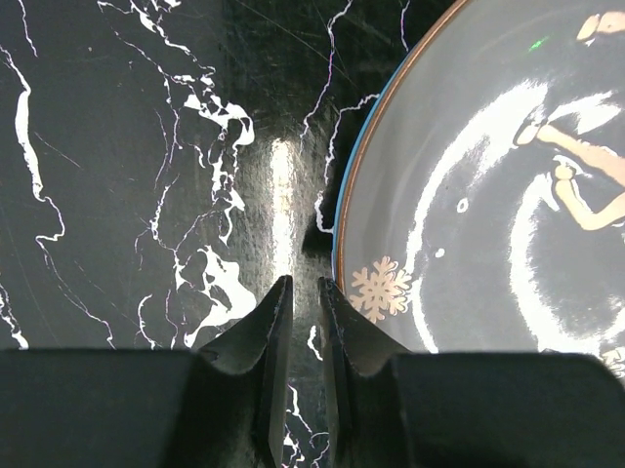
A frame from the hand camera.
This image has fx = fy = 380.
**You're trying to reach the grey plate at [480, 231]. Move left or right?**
Right.

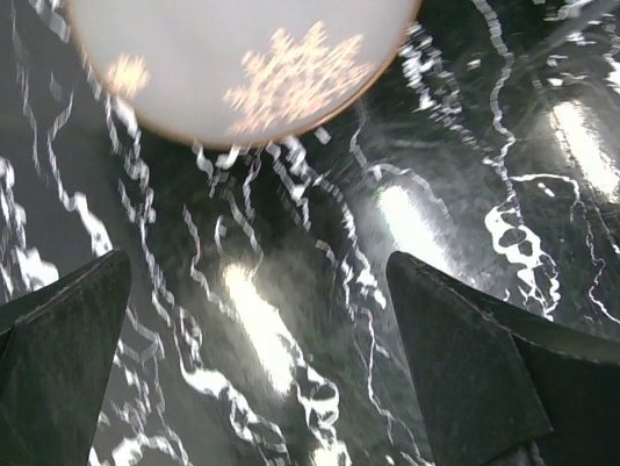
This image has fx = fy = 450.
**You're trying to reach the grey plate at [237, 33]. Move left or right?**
Left.

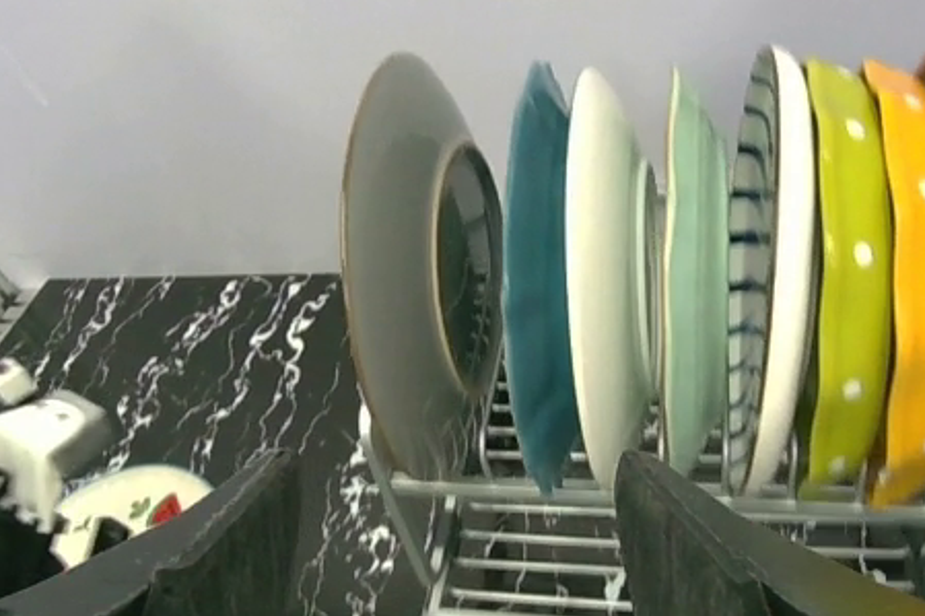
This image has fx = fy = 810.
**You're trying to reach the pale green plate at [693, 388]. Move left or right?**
Right.

